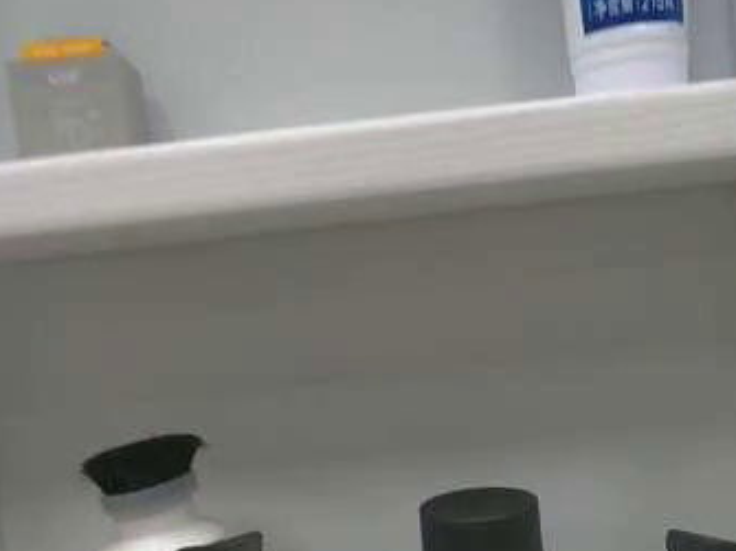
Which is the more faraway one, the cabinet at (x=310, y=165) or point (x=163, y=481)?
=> point (x=163, y=481)
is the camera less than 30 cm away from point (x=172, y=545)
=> yes
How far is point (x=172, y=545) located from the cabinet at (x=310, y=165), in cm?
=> around 10.8 cm
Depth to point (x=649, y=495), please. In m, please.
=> around 0.283 m
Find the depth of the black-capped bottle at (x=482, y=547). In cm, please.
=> around 21.8 cm
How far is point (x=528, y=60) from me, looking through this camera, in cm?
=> around 28.5 cm
